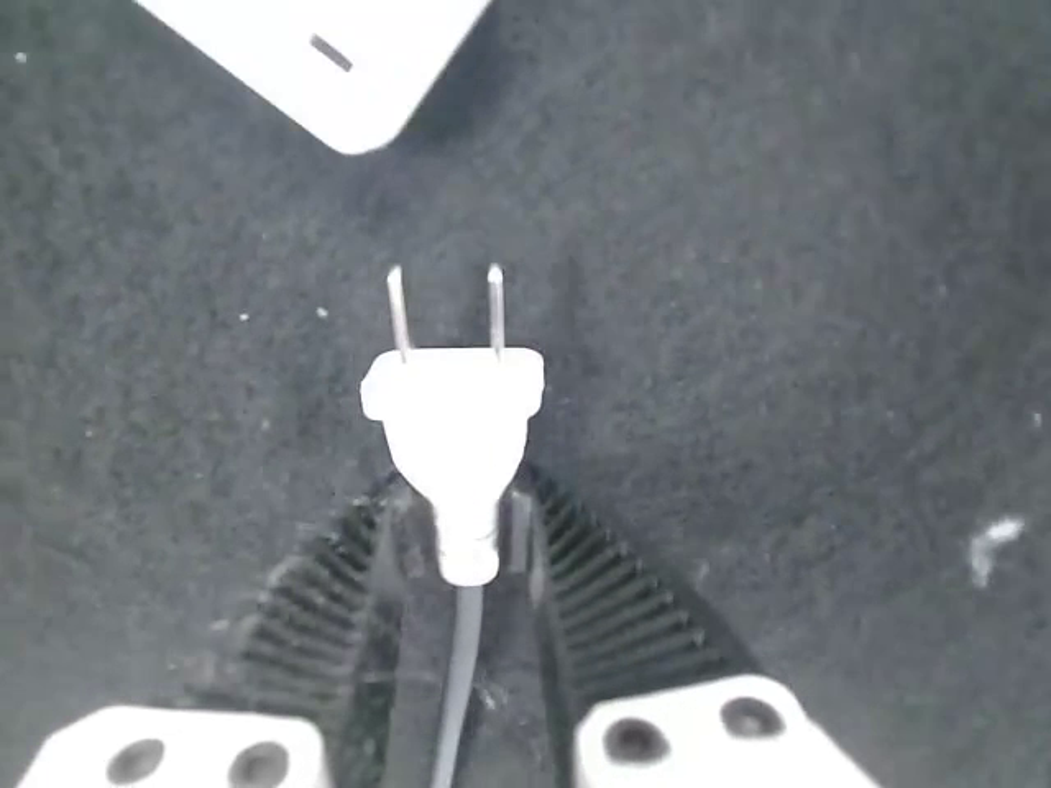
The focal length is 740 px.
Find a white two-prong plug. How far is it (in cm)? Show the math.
Position in the image: (454, 409)
Edge pixels: (362, 397), (526, 438)
Apparent size = √((526 − 362)² + (438 − 397)²) = 169 px
Real size ≈ 2.6 cm
Distance = focal length × real size ÷ apparent size = 740 × 2.6 ÷ 169 = 11.4 cm
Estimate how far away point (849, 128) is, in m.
0.111
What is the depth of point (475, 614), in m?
0.137
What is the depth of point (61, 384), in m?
0.123
